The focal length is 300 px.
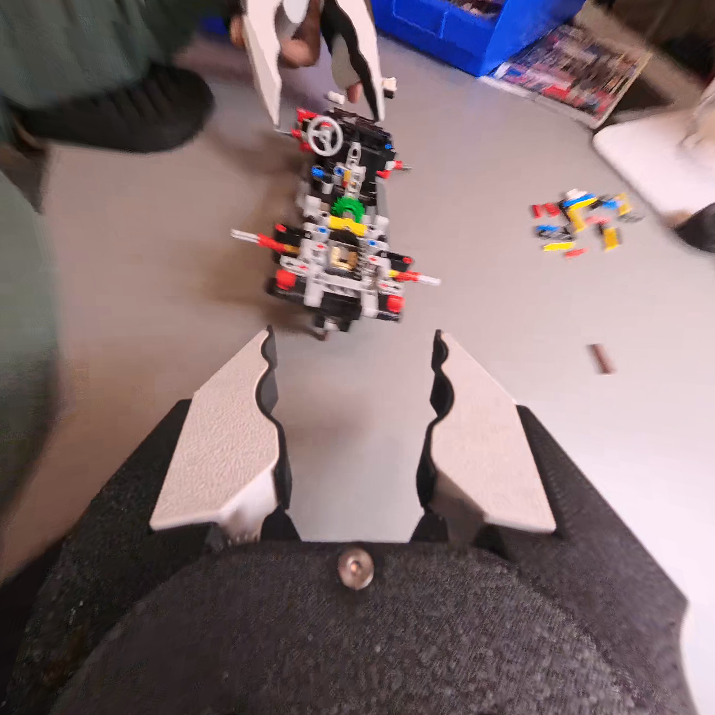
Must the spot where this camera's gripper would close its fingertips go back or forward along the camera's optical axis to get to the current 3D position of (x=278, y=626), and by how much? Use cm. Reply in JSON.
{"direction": "back", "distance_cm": 10.9}

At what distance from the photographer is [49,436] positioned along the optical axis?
0.635 ft

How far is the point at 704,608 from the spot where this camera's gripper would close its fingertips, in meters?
0.242

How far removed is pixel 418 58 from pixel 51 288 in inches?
19.15

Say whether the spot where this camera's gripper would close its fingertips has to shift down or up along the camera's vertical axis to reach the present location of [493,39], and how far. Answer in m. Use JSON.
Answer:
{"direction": "up", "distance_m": 0.334}

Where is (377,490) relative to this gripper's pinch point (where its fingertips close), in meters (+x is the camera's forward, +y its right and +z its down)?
(0.032, 0.012, 0.096)

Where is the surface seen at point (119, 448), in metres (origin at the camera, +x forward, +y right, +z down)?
(0.191, -0.152, 0.058)

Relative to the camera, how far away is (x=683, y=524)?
179 mm

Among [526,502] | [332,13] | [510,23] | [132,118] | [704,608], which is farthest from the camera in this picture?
[510,23]

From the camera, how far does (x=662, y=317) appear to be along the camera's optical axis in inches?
9.41

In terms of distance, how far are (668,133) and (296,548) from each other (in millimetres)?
530

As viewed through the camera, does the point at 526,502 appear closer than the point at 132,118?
Yes

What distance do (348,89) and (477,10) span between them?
24.5cm

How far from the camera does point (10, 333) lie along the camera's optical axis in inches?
7.49

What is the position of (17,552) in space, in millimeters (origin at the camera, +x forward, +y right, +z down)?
(168, -191, 109)

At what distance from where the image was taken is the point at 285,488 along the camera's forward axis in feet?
0.248

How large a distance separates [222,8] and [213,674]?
447 millimetres

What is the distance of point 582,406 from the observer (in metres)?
0.208

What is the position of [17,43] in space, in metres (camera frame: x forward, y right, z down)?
(0.255, -0.289, -0.267)

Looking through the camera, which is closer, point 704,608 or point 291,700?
point 291,700

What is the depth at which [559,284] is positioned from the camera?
9.85 inches

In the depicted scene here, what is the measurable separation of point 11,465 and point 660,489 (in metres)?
0.398

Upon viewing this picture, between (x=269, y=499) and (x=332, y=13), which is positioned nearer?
(x=269, y=499)

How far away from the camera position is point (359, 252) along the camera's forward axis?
0.188 meters

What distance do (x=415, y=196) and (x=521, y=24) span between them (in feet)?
0.916

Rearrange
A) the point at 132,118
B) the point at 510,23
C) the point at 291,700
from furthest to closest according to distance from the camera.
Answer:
the point at 510,23, the point at 132,118, the point at 291,700

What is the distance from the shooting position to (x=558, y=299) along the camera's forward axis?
244mm
